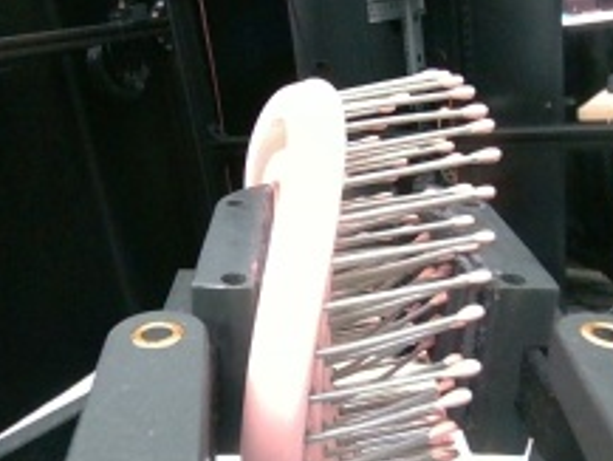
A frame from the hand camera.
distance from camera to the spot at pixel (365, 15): 1.58 m
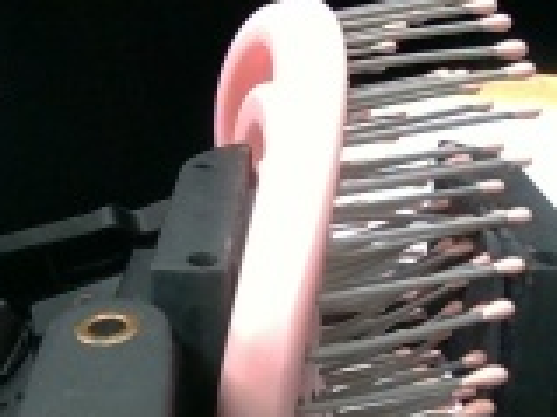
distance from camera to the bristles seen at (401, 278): 0.09 m
